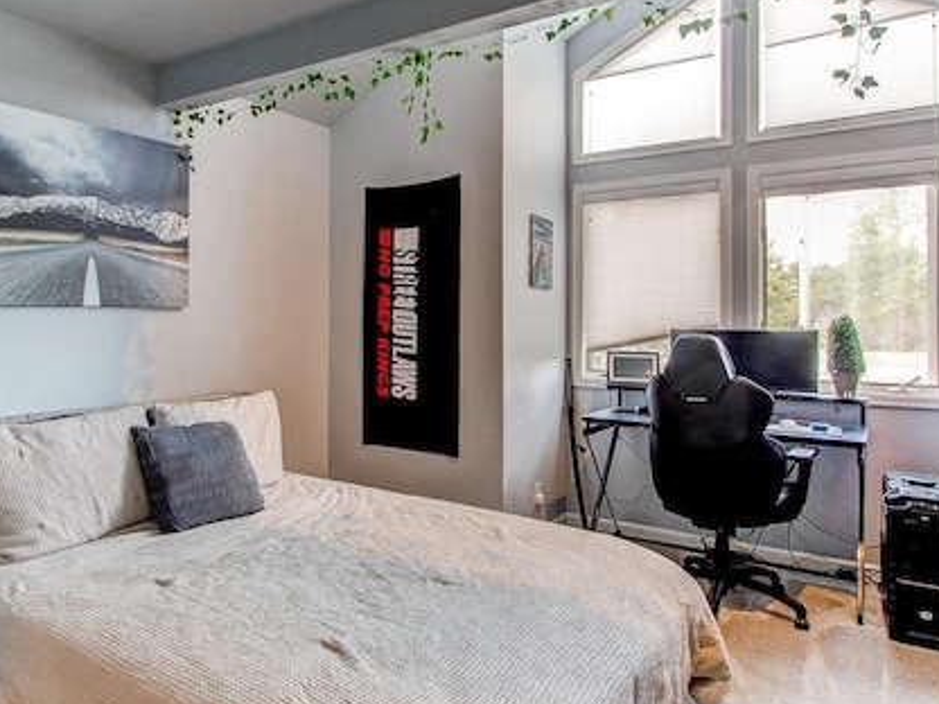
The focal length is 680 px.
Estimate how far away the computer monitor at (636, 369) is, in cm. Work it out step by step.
Edges: (606, 369), (659, 369)
Real span: about 30.8 cm
Apparent span = 659 - 606 = 53 px
Distance from the camera = focal length * real span / apparent span = 680 * 30.8 / 53 = 395.2 cm
